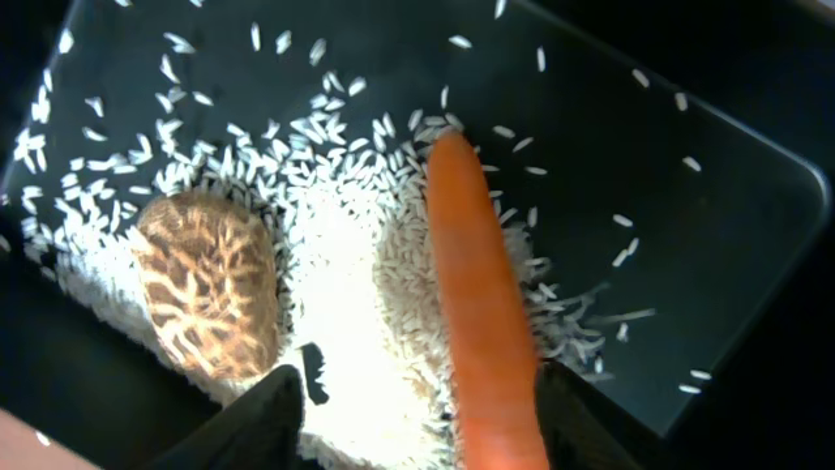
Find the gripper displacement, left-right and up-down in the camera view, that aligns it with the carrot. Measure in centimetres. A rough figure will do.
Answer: Right by 1 cm, then up by 3 cm.
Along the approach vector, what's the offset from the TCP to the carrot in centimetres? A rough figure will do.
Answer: Approximately 6 cm.
